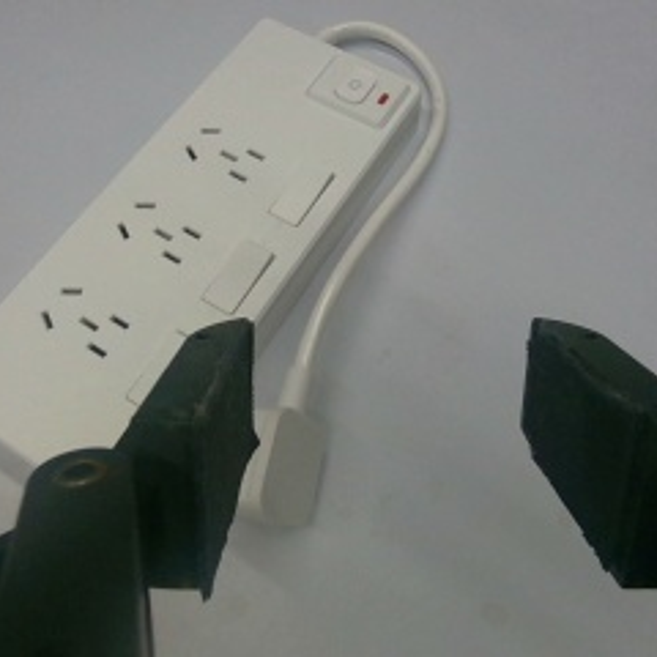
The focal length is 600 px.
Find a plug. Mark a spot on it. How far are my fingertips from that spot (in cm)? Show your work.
Where the fingertips would meet: pixel (382, 373), depth ~ 11.2 cm
Plug: pixel (283, 474), depth ~ 18.8 cm
Forward = object depth - fingertip depth = 18.8 - 11.2 = 7.6 cm
Right of the fingertips ~ -2.5 cm
Down from the fingertips ~ 3.8 cm
Distance = sqrt(forward**2 + right**2 + down**2) = sqrt(7.6**2 + (-2.5)**2 + 3.8**2) = 8.9 cm
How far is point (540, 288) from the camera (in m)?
0.245
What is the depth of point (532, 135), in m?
0.276
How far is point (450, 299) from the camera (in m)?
0.243
